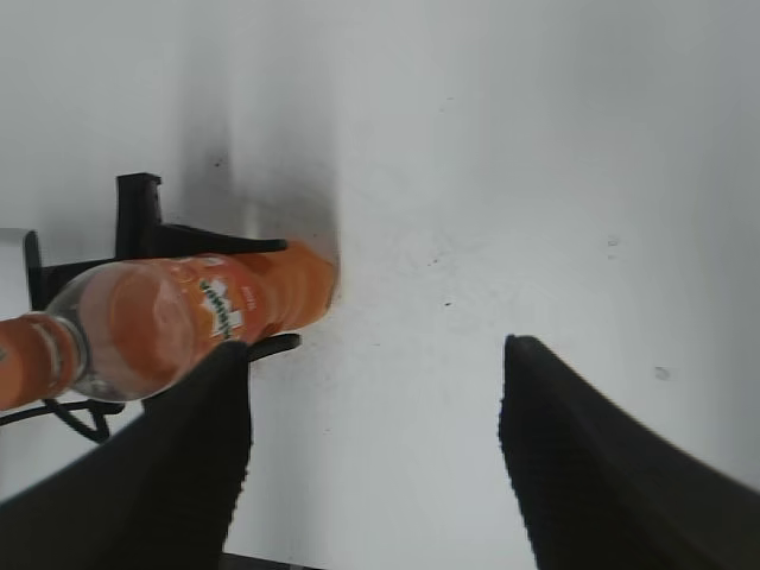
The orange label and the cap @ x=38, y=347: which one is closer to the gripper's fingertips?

the cap

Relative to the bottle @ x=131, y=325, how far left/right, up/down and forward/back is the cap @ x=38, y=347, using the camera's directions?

left: 1.6 centimeters, down: 0.3 centimeters, back: 3.4 centimeters

